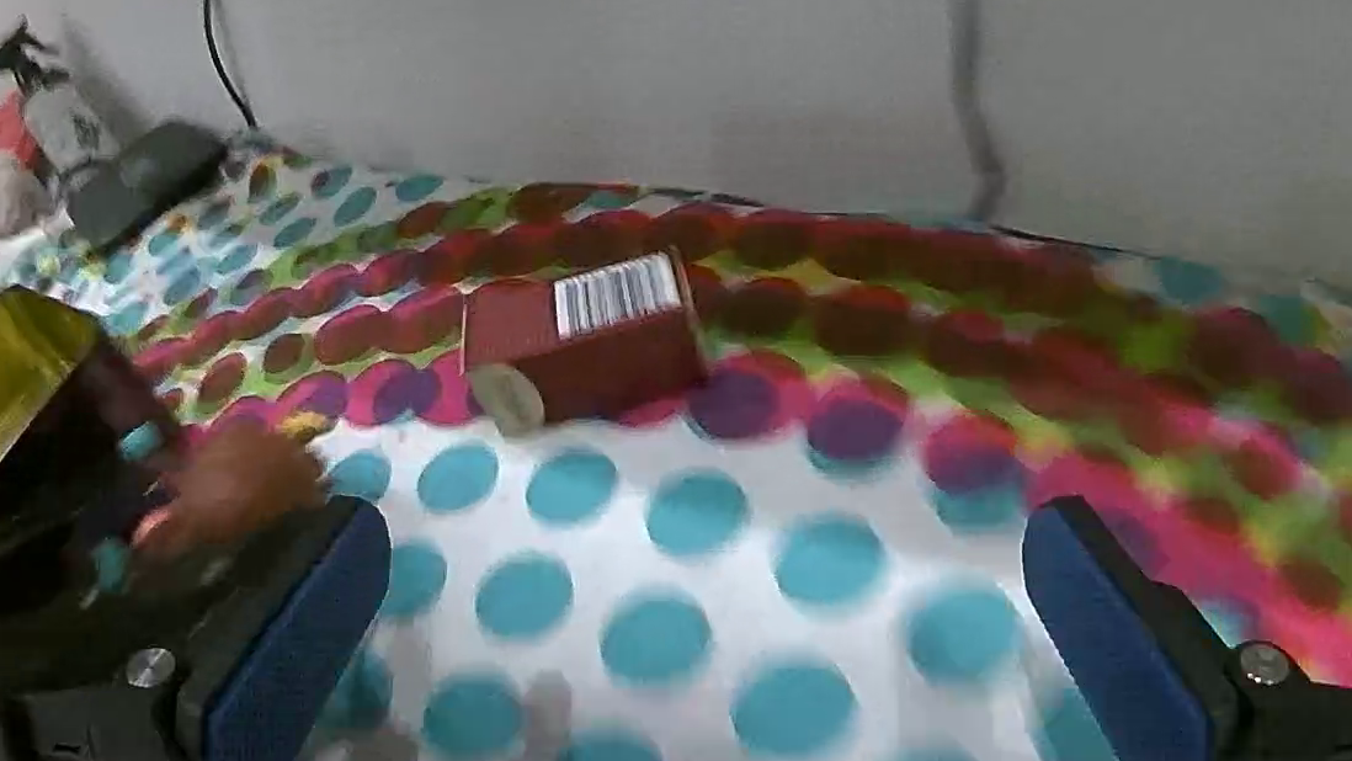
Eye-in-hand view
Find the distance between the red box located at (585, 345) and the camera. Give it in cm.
The z-distance from the camera to the red box located at (585, 345) is 18.9 centimetres.
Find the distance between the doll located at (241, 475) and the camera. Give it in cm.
The z-distance from the camera to the doll located at (241, 475) is 15.6 centimetres.
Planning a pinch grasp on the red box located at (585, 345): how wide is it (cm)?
The span of the red box located at (585, 345) from edge to edge is 3.9 centimetres.
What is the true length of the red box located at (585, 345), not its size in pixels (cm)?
The object referred to as the red box located at (585, 345) is roughly 6.1 centimetres long.
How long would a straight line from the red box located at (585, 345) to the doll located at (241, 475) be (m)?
The Euclidean distance from the red box located at (585, 345) to the doll located at (241, 475) measures 0.095 metres.
